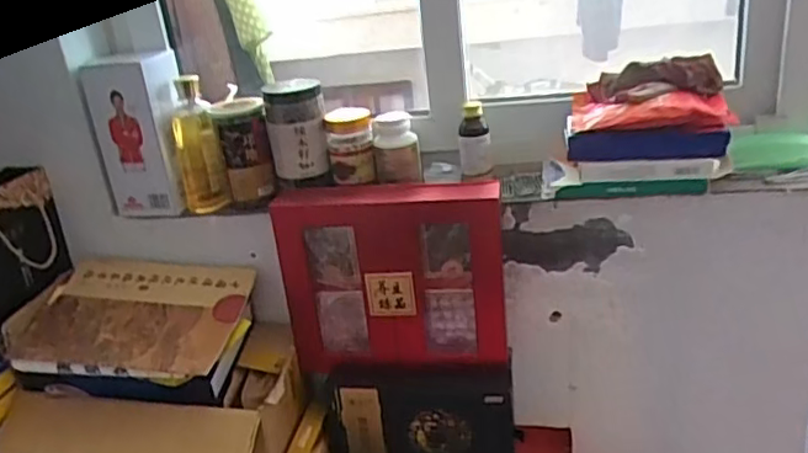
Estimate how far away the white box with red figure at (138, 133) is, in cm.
104.6
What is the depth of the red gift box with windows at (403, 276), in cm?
103.8
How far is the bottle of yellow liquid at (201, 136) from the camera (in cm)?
107.3
